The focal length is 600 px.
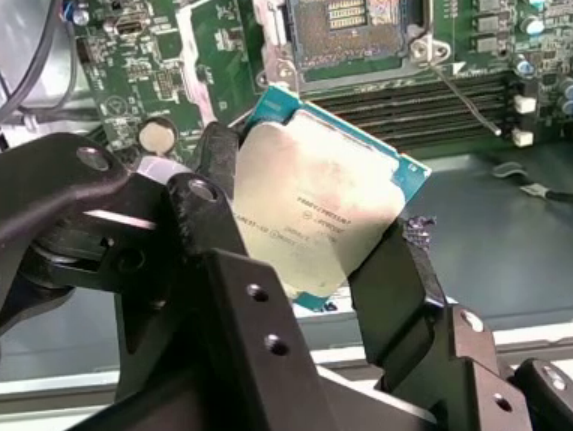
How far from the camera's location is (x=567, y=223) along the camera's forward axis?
11.49 inches

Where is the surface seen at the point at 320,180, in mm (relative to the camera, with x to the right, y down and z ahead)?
(8, -8, 143)

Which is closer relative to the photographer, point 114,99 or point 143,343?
point 143,343

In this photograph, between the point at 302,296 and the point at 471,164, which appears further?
the point at 471,164

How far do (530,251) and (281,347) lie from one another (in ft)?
0.76

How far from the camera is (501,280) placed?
0.875 feet

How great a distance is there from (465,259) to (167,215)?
205 millimetres

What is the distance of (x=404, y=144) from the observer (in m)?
0.34

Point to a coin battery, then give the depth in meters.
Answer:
(152, 138), 0.337 meters

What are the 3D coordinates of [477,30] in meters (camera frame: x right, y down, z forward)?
(0.096, -0.093, 0.305)

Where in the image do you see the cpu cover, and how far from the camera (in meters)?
[195,62], 0.317 meters

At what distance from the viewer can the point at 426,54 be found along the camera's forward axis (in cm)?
31.2

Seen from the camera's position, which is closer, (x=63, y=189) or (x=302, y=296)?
(x=63, y=189)

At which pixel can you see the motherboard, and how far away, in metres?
[569, 56], 0.317 metres

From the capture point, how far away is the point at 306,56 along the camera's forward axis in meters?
0.31

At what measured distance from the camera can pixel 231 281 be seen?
3.39 inches

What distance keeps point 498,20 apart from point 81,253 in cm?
26.7

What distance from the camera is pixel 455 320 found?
115 mm

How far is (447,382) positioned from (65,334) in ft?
0.69

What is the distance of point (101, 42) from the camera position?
0.31 m
